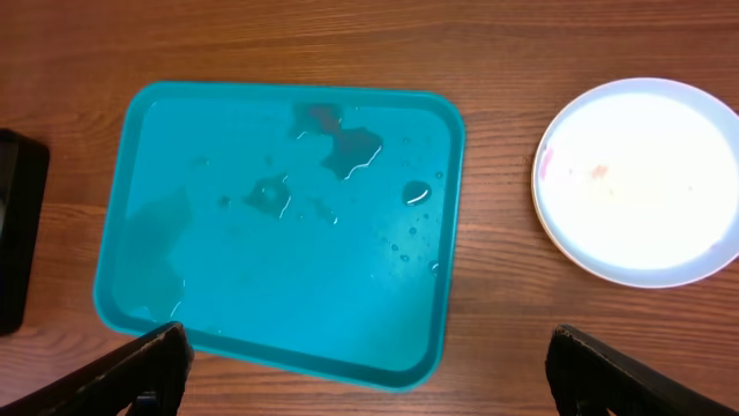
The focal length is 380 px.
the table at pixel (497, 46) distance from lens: 39.4 cm
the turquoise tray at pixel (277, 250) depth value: 41.8 cm
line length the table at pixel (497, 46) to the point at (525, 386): 34.2 cm
